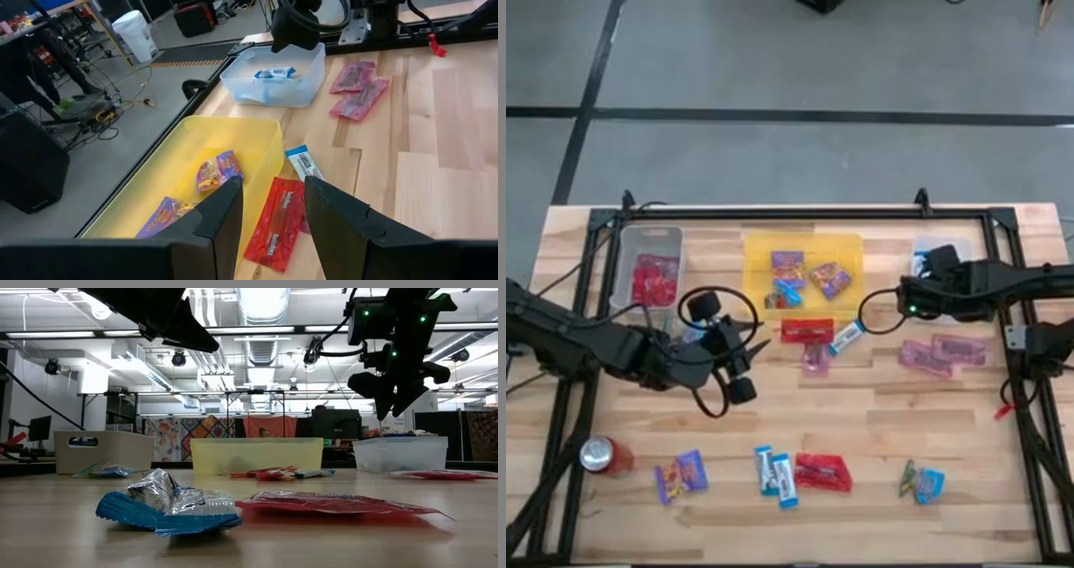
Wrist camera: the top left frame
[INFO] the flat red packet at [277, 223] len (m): 0.111
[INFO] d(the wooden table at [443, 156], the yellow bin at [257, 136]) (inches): 9.5
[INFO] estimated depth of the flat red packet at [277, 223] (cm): 29.8
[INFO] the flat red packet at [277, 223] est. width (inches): 2.0
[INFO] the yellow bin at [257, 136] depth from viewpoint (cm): 38.7
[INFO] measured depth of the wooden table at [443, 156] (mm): 304
